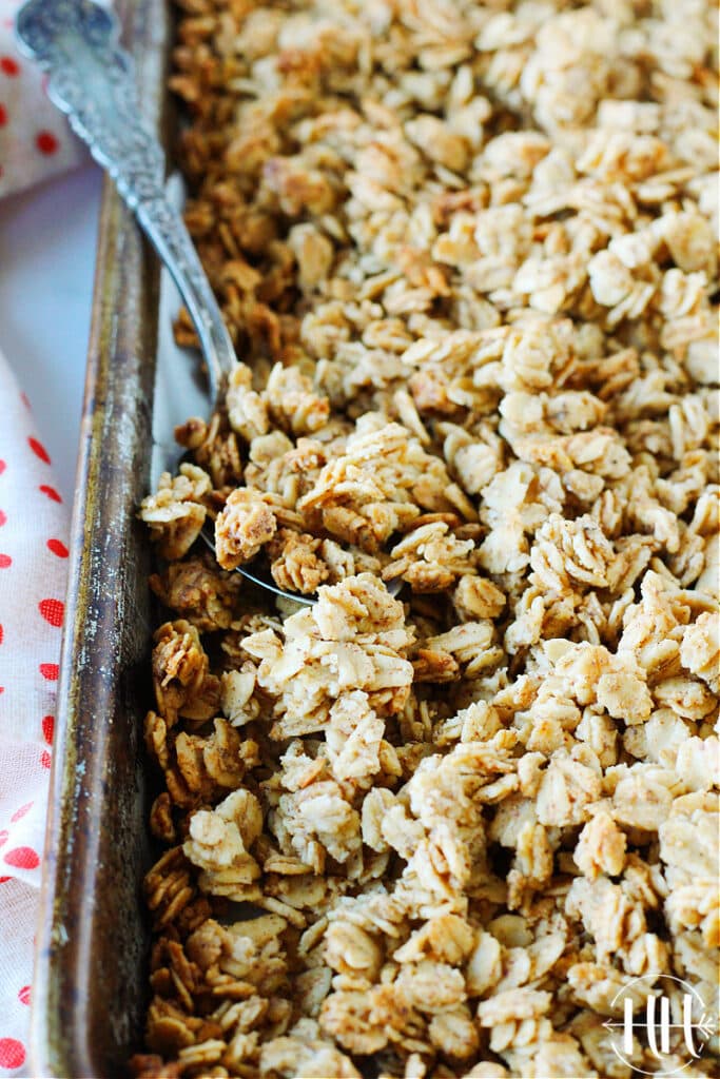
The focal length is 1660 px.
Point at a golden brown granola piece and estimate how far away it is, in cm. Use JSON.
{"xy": [177, 667], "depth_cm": 38.2}
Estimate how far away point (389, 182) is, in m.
0.483
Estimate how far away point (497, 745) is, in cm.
37.1
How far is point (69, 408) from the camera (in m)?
0.486
